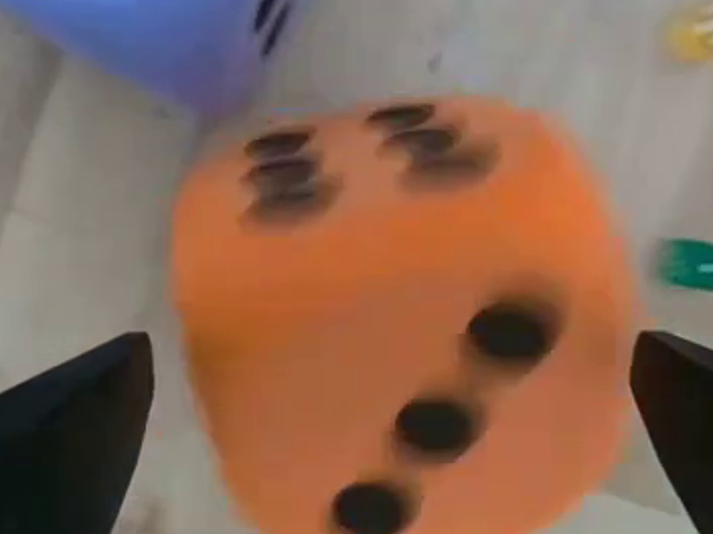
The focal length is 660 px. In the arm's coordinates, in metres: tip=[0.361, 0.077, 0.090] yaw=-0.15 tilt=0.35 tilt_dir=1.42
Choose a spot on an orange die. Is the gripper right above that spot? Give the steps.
Orange die: at (404, 330)
Going straight down, the gripper lands at: (392, 355)
Gap right in the picture ≈ 0.001 m
Gap up in the picture ≈ 0.004 m
Picture right, in the arm's axes = (cos(yaw), sin(yaw)) = (cos(-0.15), sin(-0.15)) = (0.989, -0.149)
Picture up, in the arm's axes = (-sin(yaw), cos(yaw)) = (0.149, 0.989)
Move = gap right × picture right + gap up × picture up = 0.001 × (0.989, -0.149) + 0.004 × (0.149, 0.989) = (0.002, 0.004) m
Target = tip + move = (0.361, 0.077) + (0.002, 0.004) = (0.363, 0.081) m
Distance to move = √(0.002² + 0.004²) = 0.004 m
Lined up (within 0.02 m)? 0.004 < 0.02, so yes
